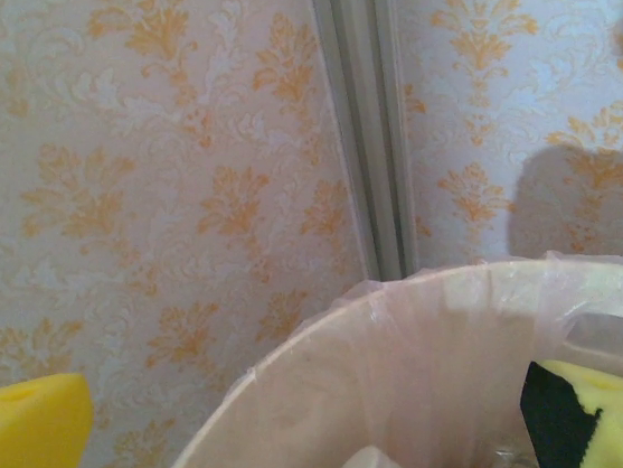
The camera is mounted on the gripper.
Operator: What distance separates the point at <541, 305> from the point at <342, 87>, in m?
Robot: 0.179 meters
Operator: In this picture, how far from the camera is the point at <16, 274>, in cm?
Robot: Depth: 20.0 centimeters.
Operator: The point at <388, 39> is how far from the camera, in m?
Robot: It's 0.271 meters away.
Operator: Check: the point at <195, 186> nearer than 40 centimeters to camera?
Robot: yes
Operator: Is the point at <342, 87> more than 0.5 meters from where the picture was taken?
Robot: no
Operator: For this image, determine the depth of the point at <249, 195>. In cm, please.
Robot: About 28.5 centimeters.
